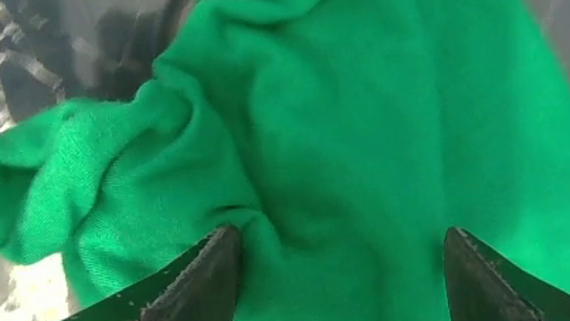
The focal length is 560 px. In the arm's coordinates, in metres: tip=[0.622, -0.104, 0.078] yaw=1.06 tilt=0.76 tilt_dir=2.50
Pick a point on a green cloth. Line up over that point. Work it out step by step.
Green cloth: pixel (360, 95)
Going straight down, the gripper lands at: (338, 237)
Gap right in the picture ~ 0.007 m
Gap up in the picture ~ 0.038 m
Picture right, in the arm's axes = (cos(yaw), sin(yaw)) = (cos(1.06), sin(1.06)) = (0.489, 0.872)
Picture up, in the arm's axes = (-sin(yaw), cos(yaw)) = (-0.872, 0.489)
Move = gap right * picture right + gap up * picture up = 0.007 * (0.489, 0.872) + 0.038 * (-0.872, 0.489) = (-0.030, 0.025) m
Target = tip + move = (0.622, -0.104) + (-0.030, 0.025) = (0.592, -0.079) m
Length of the move = sqrt((-0.030)**2 + 0.025**2) = 0.039 m
Lined up before the move (within 0.02 m)? 0.039 >= 0.02, so no
